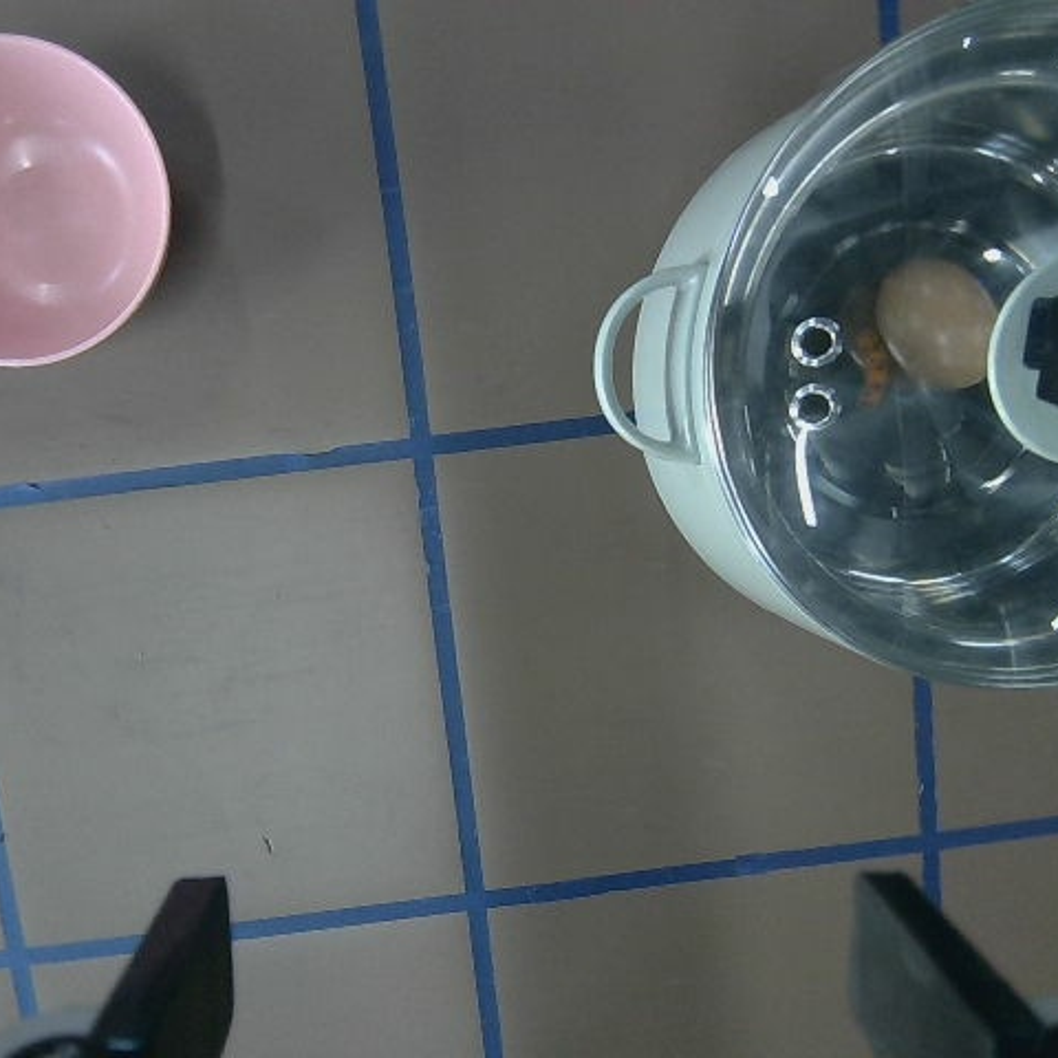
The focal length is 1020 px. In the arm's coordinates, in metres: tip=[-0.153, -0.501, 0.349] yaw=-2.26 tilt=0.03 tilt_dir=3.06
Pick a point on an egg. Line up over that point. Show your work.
Egg: at (937, 314)
Where the gripper would land: (468, 556)
Gap right in the image ~ 0.191 m
Gap up in the image ~ 0.111 m
Image right, in the arm's axes = (cos(yaw), sin(yaw)) = (cos(-2.26), sin(-2.26)) = (-0.636, -0.772)
Image up, in the arm's axes = (-sin(yaw), cos(yaw)) = (0.772, -0.636)
Move = gap right * image right + gap up * image up = 0.191 * (-0.636, -0.772) + 0.111 * (0.772, -0.636) = (-0.036, -0.218) m
Target = tip + move = (-0.153, -0.501) + (-0.036, -0.218) = (-0.189, -0.719) m
Length of the move = sqrt((-0.036)**2 + (-0.218)**2) = 0.221 m
Lined up before moving (within 0.02 m)? 0.221 >= 0.02, so no
